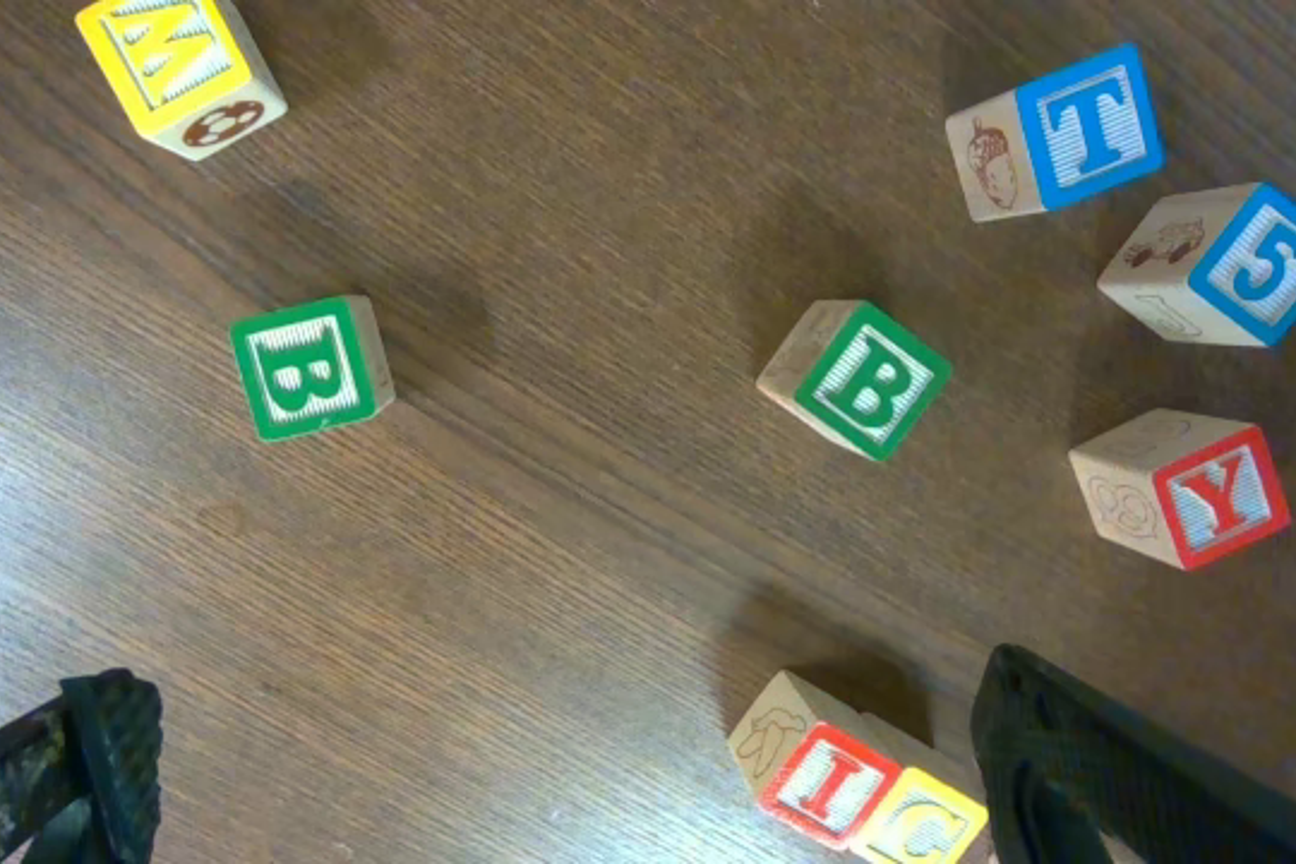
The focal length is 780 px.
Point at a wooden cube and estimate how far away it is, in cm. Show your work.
Pixel: (1179, 478)
Edge pixels: (1150, 412), (1213, 560)
Apparent size = √((1213 - 1150)² + (560 - 412)²) = 161 px
Real size ≈ 4.4 cm
Distance from the camera = focal length × real size / apparent size = 780 × 4.4 / 161 = 21.3 cm
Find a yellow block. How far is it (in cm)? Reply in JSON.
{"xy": [930, 819], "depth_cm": 21.2}
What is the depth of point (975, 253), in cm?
21.7
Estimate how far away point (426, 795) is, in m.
0.24
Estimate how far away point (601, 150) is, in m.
0.21
